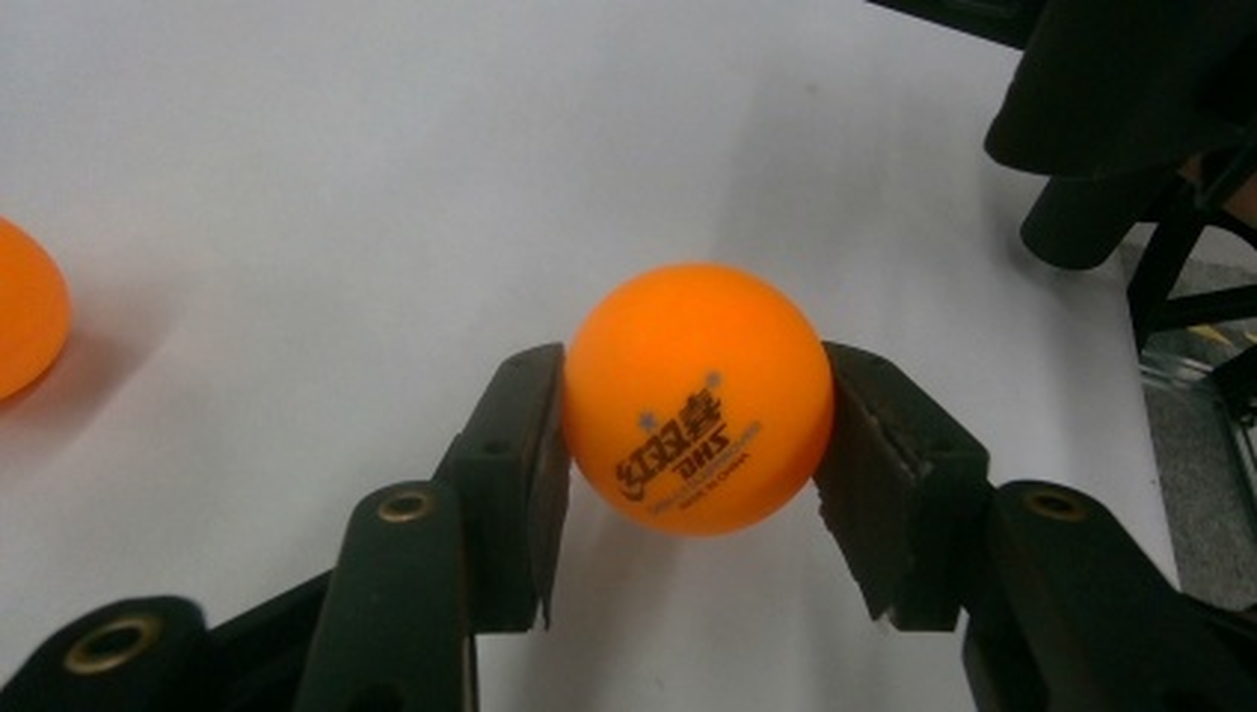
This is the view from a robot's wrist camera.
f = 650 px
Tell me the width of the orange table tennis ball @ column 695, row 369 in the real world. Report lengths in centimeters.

around 3.2 cm

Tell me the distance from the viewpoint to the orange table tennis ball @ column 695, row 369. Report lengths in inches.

around 2.7 in

